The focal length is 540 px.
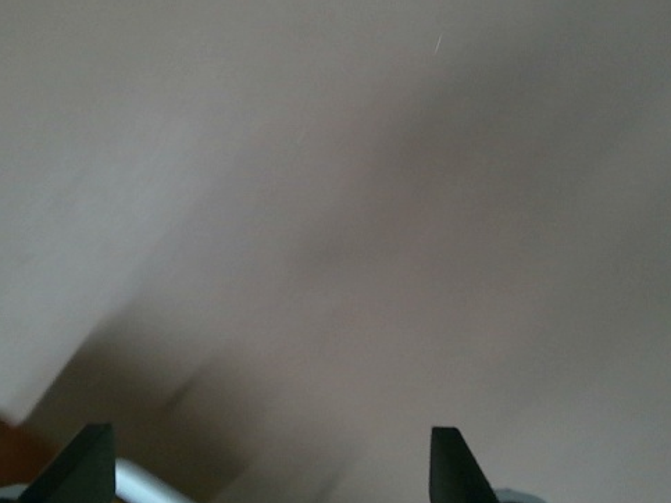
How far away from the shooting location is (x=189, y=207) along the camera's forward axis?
0.438m

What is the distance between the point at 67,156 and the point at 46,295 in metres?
0.120

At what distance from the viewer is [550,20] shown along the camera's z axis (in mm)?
429

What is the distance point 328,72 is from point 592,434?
0.413m

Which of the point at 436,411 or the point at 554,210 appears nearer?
the point at 554,210

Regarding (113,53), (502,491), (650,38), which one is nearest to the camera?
(113,53)

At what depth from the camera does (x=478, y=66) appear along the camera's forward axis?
17.03 inches

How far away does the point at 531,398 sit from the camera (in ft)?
1.655

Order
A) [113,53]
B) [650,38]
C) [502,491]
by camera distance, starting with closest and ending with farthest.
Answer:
[113,53] → [650,38] → [502,491]

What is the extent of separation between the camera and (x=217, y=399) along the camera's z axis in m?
0.478

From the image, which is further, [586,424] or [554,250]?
[586,424]

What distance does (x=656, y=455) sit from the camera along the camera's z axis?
529 mm

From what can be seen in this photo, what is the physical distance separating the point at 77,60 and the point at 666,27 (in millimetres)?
469

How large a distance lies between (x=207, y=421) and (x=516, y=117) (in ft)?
1.229

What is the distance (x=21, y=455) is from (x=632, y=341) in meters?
0.505

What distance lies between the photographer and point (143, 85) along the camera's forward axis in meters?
0.414

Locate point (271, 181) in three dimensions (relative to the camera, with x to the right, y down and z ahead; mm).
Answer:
(-53, -58, 439)

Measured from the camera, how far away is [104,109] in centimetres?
41.6

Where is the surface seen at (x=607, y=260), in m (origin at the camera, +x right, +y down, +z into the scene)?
(0.239, 0.008, 0.479)

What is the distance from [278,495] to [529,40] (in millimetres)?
455

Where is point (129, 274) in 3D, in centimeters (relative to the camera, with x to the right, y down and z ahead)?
(-17.3, 1.9, 44.6)

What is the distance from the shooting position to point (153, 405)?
47.4 cm

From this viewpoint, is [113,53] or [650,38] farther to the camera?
[650,38]
